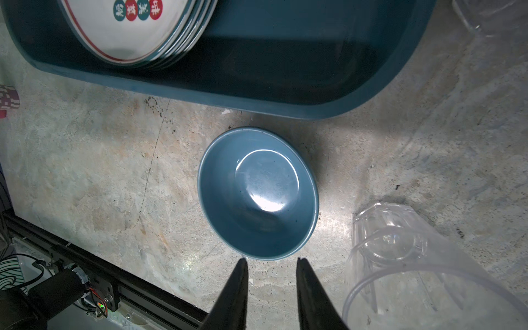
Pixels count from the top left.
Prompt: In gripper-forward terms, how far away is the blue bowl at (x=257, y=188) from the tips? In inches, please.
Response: 4.5 in

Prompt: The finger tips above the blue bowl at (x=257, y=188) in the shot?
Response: no

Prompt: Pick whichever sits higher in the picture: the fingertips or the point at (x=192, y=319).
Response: the fingertips

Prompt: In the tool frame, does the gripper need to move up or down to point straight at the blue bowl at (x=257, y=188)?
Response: down

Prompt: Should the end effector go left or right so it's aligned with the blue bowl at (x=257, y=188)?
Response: left

